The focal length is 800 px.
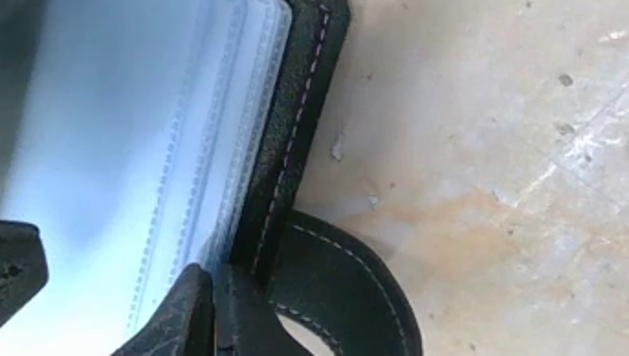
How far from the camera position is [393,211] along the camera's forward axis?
0.485 feet

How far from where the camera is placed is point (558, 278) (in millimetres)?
148

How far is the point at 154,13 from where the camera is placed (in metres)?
0.139

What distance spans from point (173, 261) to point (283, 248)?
2.1 centimetres

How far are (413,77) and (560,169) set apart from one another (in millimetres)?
30

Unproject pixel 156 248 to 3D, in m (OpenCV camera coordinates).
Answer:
(-0.031, 0.014, 0.151)

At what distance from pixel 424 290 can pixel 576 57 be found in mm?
50

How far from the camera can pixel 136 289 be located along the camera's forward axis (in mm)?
154

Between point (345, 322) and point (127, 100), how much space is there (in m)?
0.058

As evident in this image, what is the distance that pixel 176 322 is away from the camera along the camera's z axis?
0.361 feet

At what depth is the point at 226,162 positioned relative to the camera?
0.474ft

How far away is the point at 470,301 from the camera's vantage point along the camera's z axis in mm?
151

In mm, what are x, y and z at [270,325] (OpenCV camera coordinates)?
(-6, 21, 111)

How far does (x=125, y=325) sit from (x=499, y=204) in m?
0.076

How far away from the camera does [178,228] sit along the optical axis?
0.149 meters

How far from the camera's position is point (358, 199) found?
0.148 meters

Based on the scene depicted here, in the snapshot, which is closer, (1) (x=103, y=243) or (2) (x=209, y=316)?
(2) (x=209, y=316)

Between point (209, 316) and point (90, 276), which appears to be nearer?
point (209, 316)

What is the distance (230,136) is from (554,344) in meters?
0.071

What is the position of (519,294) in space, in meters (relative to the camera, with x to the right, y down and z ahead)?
(0.037, 0.021, 0.150)
